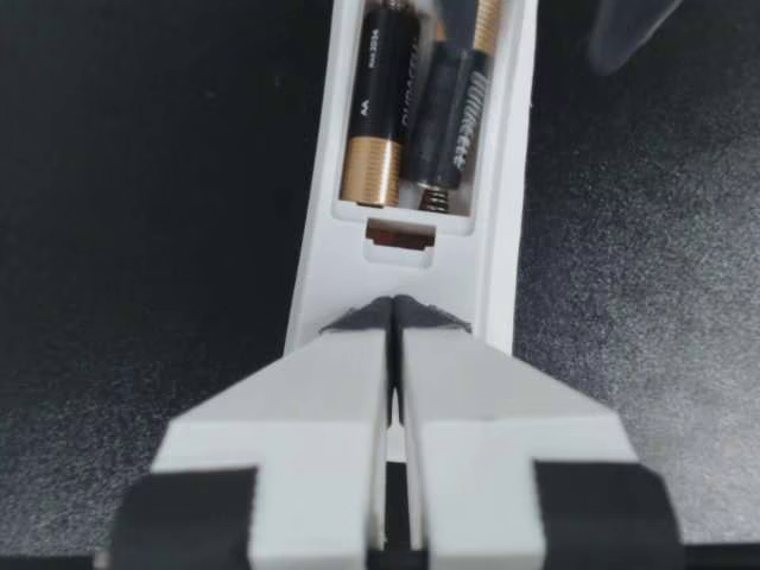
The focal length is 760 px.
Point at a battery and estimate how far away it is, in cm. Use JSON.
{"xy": [386, 68], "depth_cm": 18.6}
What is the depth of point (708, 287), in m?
0.232
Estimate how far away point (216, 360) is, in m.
0.228
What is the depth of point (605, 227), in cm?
23.2
